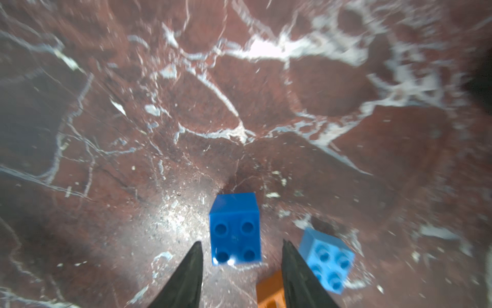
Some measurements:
Prompt: Sideways move to line up with the lighter blue square brick at (326, 258), please.
Response: right by 6 centimeters

Prompt: Is the gripper going to be short of the lighter blue square brick at (326, 258) even after moving 4 centimeters in the direction it points? (Y/N)
Response: N

Prompt: As seen by the hand camera, should the hand move up or down to line up on the lighter blue square brick at (326, 258)?
Response: down

Prompt: So how far away from us is the dark blue square brick at (234, 229) in this picture?
Response: 11 centimeters

